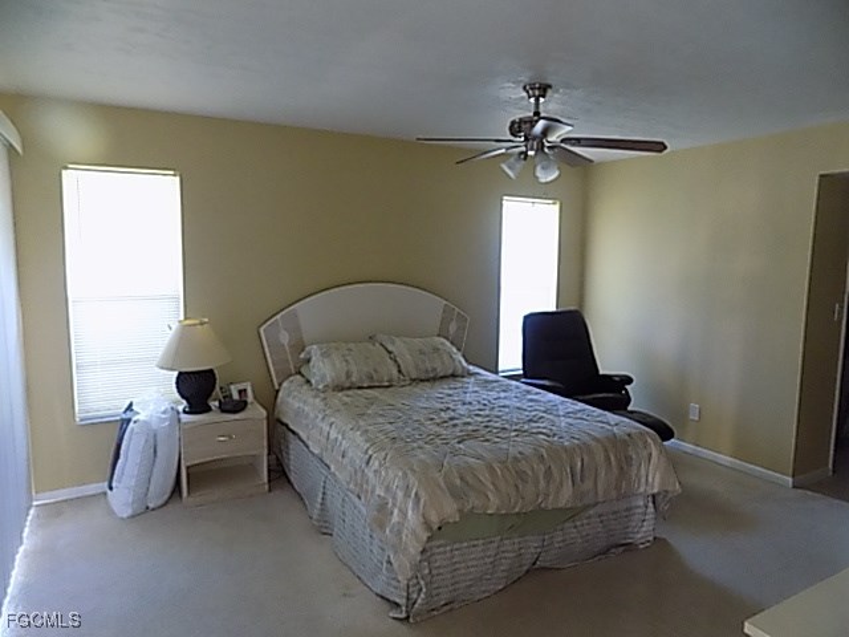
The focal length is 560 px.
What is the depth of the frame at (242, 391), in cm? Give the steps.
Endpoints: (229, 391), (253, 391)
Actual size: about 16.8 cm
Apparent size = 253 - 229 = 24 px
Distance = focal length * actual size / apparent size = 560 * 16.8 / 24 = 392.0 cm
